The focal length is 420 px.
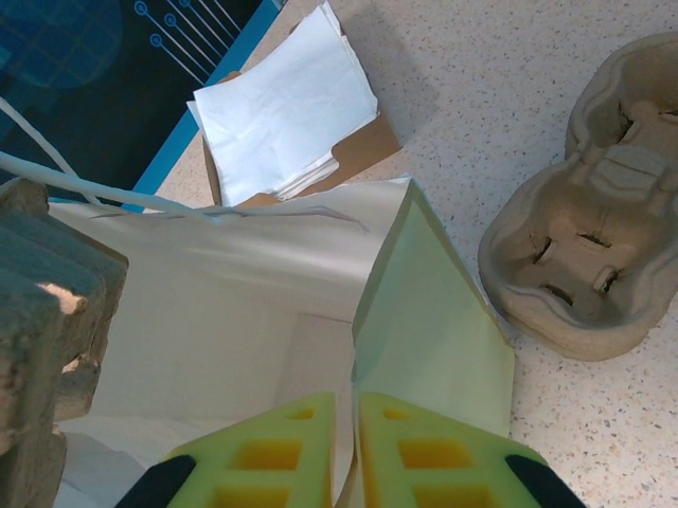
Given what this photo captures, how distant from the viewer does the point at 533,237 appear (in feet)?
0.910

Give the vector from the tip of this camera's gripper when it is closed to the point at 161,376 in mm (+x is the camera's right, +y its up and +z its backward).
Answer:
(-121, -45, -183)

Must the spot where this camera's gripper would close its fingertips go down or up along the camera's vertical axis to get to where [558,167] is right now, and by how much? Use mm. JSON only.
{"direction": "up", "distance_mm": 93}

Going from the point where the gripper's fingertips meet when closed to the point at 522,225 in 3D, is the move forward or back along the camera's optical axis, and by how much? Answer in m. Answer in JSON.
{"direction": "forward", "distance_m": 0.172}

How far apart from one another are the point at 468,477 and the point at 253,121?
50.5cm

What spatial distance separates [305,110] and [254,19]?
0.348m

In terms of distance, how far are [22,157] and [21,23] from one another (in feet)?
0.535

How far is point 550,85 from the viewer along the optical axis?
1.287 ft

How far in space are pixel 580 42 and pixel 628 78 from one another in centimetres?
14.5

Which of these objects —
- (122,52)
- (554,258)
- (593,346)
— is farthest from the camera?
(122,52)

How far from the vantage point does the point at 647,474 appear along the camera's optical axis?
0.870ft

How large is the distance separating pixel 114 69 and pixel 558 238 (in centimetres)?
61.6

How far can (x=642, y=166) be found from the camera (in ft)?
0.797

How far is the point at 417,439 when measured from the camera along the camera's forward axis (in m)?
0.070

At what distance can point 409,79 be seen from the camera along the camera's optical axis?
1.558ft

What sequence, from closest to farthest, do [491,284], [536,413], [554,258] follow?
[491,284] → [554,258] → [536,413]

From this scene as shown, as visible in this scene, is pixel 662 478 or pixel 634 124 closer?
pixel 662 478

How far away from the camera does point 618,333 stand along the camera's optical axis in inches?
8.57

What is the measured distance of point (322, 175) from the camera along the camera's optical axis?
17.48 inches

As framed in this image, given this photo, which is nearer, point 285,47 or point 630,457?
point 630,457

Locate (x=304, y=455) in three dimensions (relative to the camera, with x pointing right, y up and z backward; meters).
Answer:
(-0.006, -0.030, -0.064)

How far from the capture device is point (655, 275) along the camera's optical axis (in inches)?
8.70

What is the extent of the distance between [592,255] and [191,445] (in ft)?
0.932

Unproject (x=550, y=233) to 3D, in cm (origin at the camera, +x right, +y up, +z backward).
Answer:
(14.6, 1.7, -28.7)

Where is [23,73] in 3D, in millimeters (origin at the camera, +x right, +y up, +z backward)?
(-399, 233, -517)

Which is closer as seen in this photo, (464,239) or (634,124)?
(634,124)

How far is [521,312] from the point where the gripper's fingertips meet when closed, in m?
0.185
